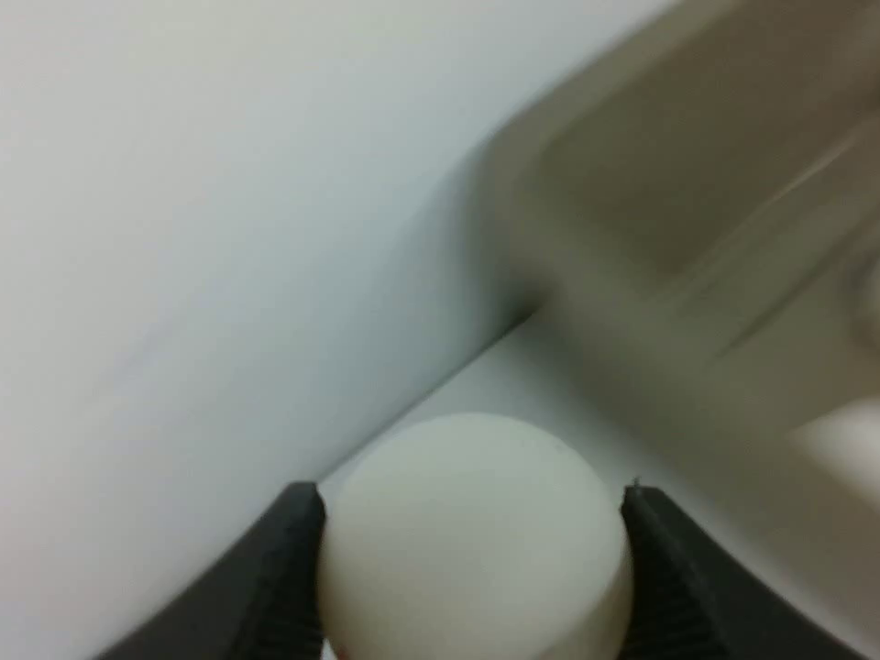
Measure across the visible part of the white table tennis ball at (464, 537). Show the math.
Actual size ≈ 3.8 cm
Edge pixels: (324, 537), (626, 537)
Size in the image = 626 − 324 = 302 px
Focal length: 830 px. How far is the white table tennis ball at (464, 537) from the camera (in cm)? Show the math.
Depth = focal length × actual size / size in the image = 830 × 3.8 / 302 = 10.4 cm
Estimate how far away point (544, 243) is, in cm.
20.7
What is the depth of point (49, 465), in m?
0.204
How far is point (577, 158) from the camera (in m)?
0.235
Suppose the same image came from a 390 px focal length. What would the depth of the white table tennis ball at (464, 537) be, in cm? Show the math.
Depth = focal length × actual size / size in the image = 390 × 3.8 / 302 = 4.9 cm
